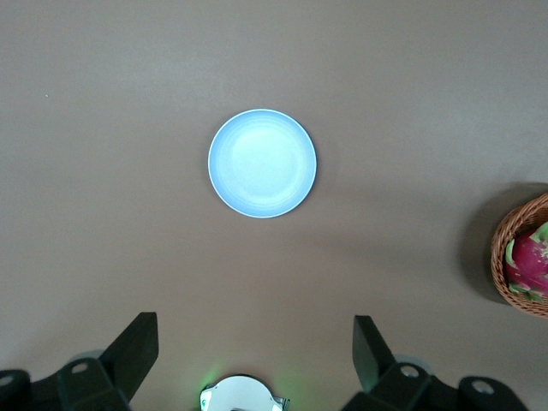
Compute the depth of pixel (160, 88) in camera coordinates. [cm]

61.8 cm

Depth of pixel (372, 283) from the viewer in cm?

67.6 cm

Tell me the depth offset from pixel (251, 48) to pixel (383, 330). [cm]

10.4 cm

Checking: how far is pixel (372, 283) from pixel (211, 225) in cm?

34.8 cm

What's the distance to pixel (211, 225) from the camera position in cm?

67.0 cm

